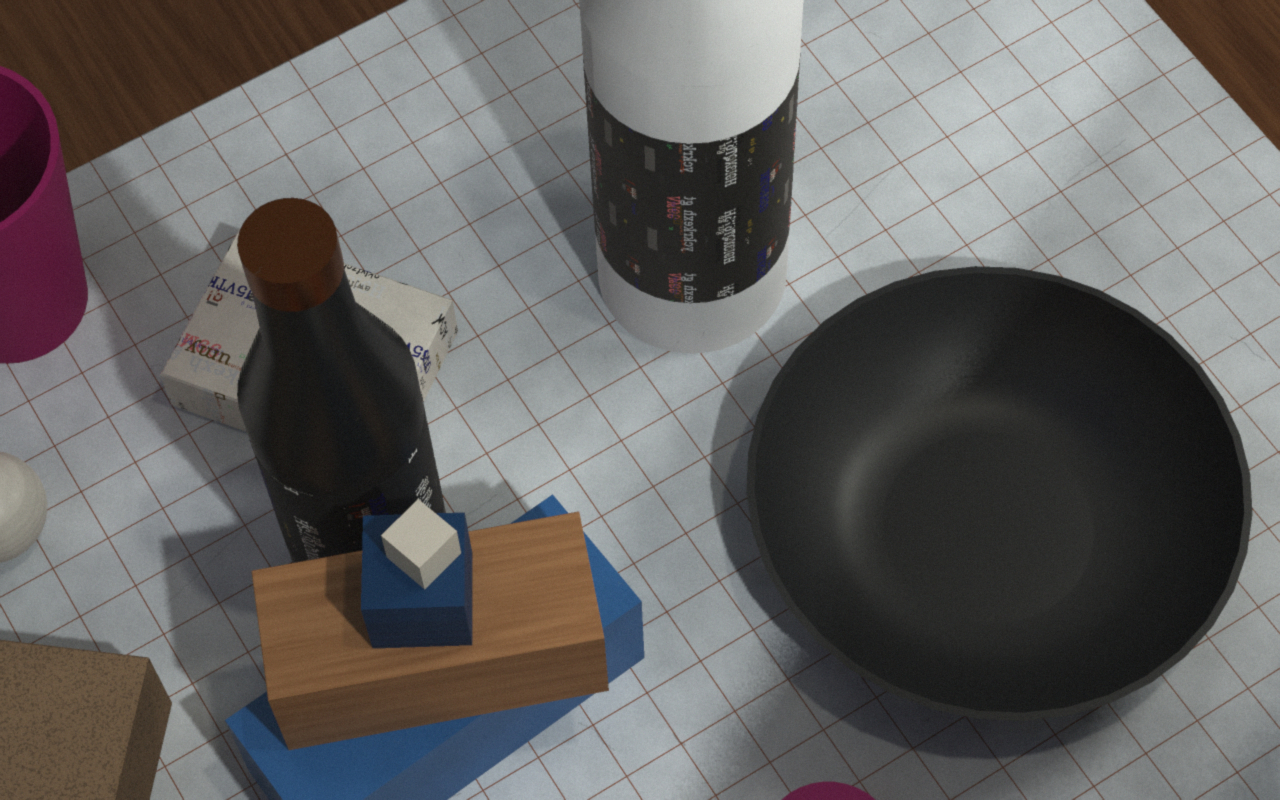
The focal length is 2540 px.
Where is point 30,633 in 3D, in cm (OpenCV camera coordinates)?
(-22.9, 8.8, 95.5)

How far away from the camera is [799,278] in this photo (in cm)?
101.9

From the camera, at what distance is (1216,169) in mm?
1039

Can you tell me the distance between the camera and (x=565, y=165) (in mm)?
1046

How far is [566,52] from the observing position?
42.23 inches

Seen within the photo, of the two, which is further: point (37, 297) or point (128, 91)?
point (128, 91)

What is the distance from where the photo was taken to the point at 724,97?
0.85 m

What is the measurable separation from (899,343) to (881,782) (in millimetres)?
171

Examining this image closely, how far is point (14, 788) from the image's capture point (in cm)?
87.7

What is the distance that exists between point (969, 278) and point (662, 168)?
0.15 metres

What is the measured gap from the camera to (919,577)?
953mm

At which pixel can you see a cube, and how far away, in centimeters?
[421,544], 80.1 centimeters

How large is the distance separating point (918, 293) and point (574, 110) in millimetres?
178

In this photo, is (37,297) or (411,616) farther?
(37,297)

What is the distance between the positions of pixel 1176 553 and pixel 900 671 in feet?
0.38

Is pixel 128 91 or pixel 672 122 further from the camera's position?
pixel 128 91

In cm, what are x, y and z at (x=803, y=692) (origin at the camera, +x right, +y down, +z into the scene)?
(6.0, 10.8, 93.7)

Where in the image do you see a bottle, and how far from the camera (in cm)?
(326, 389), 80.8 cm

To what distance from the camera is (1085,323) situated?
3.189 ft
